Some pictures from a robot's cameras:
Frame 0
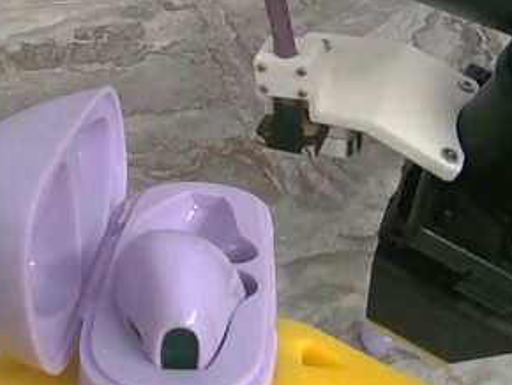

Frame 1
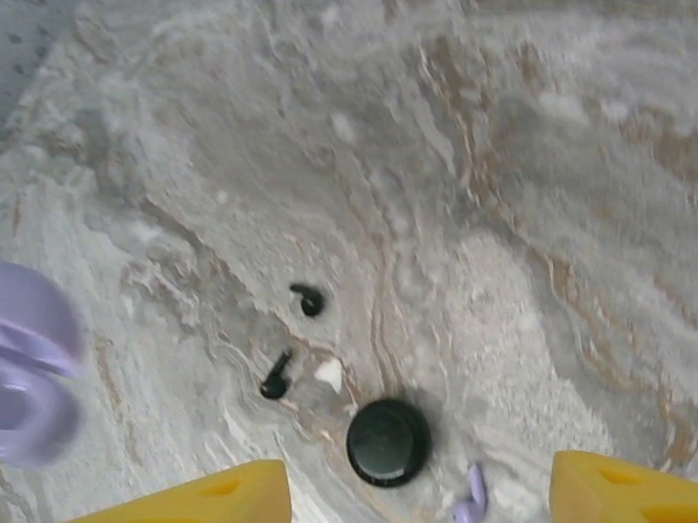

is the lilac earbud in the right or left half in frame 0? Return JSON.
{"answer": "left"}

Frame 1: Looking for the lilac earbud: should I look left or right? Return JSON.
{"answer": "right"}

